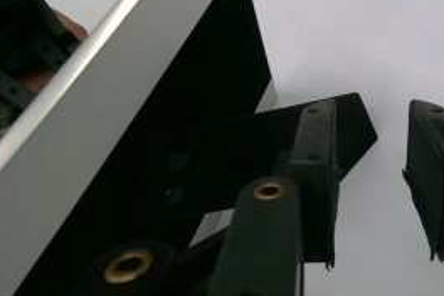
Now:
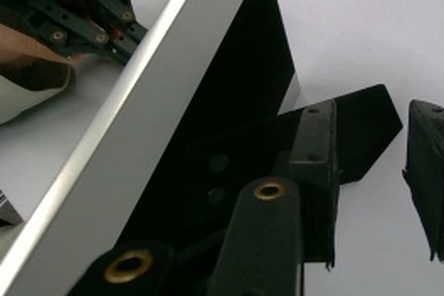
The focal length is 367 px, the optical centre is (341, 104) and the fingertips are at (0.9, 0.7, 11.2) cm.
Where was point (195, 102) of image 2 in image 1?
[156, 95]
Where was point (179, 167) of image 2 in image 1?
[134, 162]
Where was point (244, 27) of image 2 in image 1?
[216, 21]
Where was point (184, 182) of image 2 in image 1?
[139, 179]
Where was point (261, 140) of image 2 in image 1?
[224, 138]
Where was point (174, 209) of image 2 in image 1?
[126, 207]
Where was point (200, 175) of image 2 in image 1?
[157, 174]
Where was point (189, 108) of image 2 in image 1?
[146, 102]
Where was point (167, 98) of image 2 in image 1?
[123, 87]
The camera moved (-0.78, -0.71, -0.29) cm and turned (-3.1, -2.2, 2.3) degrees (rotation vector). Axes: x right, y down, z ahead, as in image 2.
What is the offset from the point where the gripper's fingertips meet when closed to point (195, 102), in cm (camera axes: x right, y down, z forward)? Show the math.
Match in image 1: (156, 95)
Lens distortion: small
Without the rotation = (156, 95) rotated by (3.1, 2.2, -2.3) degrees = (172, 82)
Shift in x = 172 − 195 = -23 px
Pixels from centre = 172 − 341 = -169 px
Depth = (focal length × move right − pixels from centre × move ahead) ÷ shift = (367 × (-0.78) − (-169) × (-0.29)) ÷ (-23) = (-286.26 − 49.01) ÷ (-23) = -335.27 ÷ (-23) = 14.6 cm
Right of the camera = (x − centre x) × depth ÷ focal length = (195 − 341) × 14.6 ÷ 367 = -5.8 cm
Down from the camera = (y − centre y) × depth ÷ focal length = (102 − 104) × 14.6 ÷ 367 = -0.1 cm
From the fingertips = (right, down, depth) − fingertips = (-5.8, -0.1, 14.6) − (0.9, 0.7, 11.2) = (-6.7, -0.8, 3.4) cm
Is that point where the fingertips would close? no
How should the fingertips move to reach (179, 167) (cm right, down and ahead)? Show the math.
Match in image 1: (134, 162)
Lens distortion: small
Without the rotation = (134, 162) rotated by (3.1, 2.2, -2.3) degrees = (156, 149)
Shift in x = 156 − 179 = -23 px
Pixels from centre = 156 − 341 = -185 px
Depth = (focal length × move right − pixels from centre × move ahead) ÷ shift = (367 × (-0.78) − (-185) × (-0.29)) ÷ (-23) = (-286.26 − 53.65) ÷ (-23) = -339.91 ÷ (-23) = 14.8 cm
Right of the camera = (x − centre x) × depth ÷ focal length = (179 − 341) × 14.8 ÷ 367 = -6.5 cm
Down from the camera = (y − centre y) × depth ÷ focal length = (167 − 104) × 14.8 ÷ 367 = 2.5 cm
From the fingertips = (right, down, depth) − fingertips = (-6.5, 2.5, 14.8) − (0.9, 0.7, 11.2) = (-7.4, 1.8, 3.6) cm
Is that point where the fingertips would close? no
